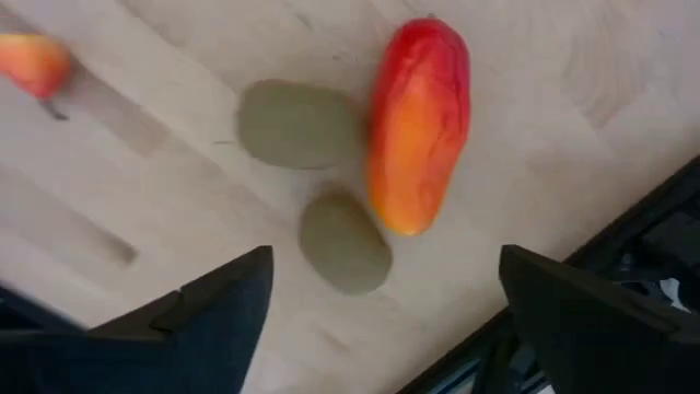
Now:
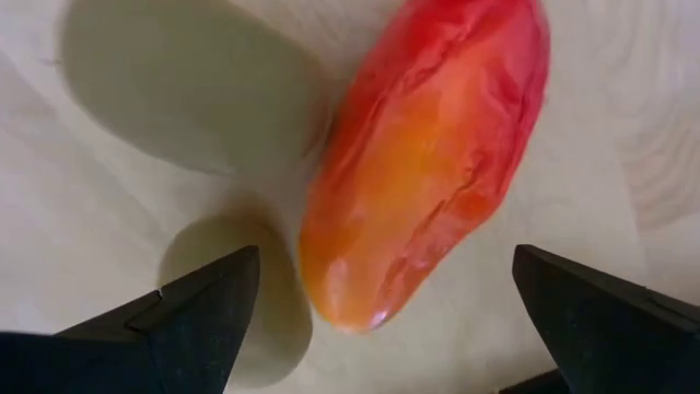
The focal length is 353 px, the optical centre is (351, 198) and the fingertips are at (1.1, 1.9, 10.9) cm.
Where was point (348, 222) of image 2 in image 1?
[388, 172]
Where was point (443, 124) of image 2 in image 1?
[419, 107]
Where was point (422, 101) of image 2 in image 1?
[406, 99]
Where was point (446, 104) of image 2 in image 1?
[418, 97]
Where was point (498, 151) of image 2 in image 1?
[452, 110]
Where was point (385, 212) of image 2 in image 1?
[405, 160]
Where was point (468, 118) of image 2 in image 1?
[431, 100]
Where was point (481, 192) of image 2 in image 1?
[452, 133]
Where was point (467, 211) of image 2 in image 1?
[449, 146]
